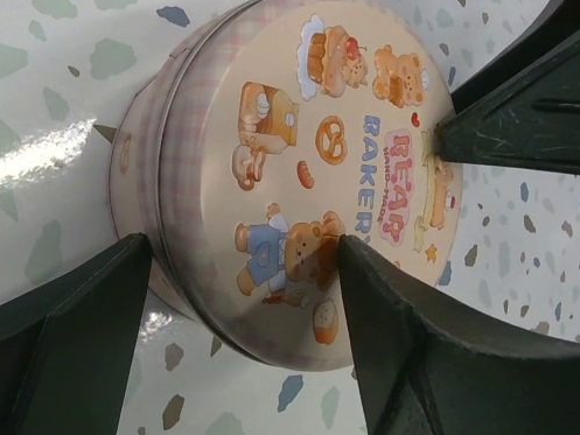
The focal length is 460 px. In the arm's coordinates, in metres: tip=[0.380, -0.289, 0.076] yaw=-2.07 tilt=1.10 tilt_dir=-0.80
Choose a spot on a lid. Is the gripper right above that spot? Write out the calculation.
Lid: pixel (308, 107)
Spot straight below the gripper: (242, 244)
Gap right in the image ≈ 0.011 m
Gap up in the image ≈ 0.042 m
Image right, in the arm's axes = (cos(yaw), sin(yaw)) = (cos(-2.07), sin(-2.07)) = (-0.479, -0.878)
Image up, in the arm's axes = (-sin(yaw), cos(yaw)) = (0.878, -0.479)
Move = gap right * image right + gap up * image up = 0.011 * (-0.479, -0.878) + 0.042 * (0.878, -0.479) = (0.032, -0.030) m
Goal = tip + move = (0.380, -0.289) + (0.032, -0.030) = (0.412, -0.319) m
Distance to move = sqrt(0.032^2 + (-0.030)^2) = 0.044 m
Lined up (within 0.02 m)? 0.044 >= 0.02, so no
